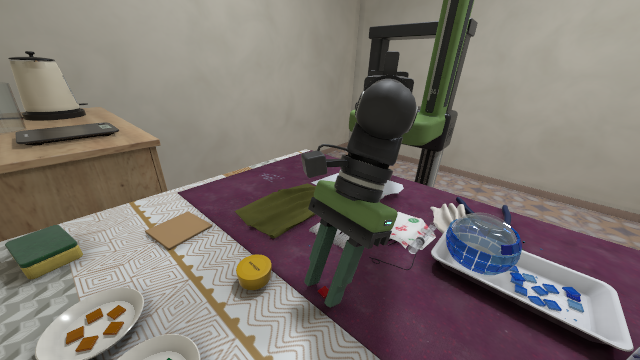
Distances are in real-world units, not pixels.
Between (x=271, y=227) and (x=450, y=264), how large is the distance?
1.099ft

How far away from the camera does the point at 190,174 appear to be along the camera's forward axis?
1.96 m

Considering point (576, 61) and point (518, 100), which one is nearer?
point (576, 61)

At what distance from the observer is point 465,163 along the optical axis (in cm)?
268.9

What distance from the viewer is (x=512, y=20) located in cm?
210.1

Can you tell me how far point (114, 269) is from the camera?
15.23 inches

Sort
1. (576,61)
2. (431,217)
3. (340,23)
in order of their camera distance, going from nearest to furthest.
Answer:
(431,217), (576,61), (340,23)

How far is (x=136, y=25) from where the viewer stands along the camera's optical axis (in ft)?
4.73

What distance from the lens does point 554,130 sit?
7.013 ft

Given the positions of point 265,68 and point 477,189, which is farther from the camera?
point 477,189

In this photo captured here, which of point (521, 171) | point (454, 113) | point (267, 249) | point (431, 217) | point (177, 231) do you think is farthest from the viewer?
point (521, 171)

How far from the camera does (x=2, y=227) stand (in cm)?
56.9

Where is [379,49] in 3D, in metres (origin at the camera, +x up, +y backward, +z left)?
(0.616, -1.114, -0.281)

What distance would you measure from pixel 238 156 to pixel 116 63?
106.1 cm

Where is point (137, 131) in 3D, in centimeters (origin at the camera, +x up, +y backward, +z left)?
(17.0, -82.5, 63.9)

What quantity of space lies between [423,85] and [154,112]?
266.4 cm

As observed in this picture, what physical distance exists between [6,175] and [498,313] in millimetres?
1028

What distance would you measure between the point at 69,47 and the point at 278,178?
1513mm

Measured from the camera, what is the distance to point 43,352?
0.861 feet

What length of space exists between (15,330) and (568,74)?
125.12 inches

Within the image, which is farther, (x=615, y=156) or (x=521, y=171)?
(x=521, y=171)

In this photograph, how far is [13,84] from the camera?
1168 millimetres

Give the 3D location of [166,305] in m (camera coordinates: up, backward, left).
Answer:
(-0.177, -0.332, 0.216)
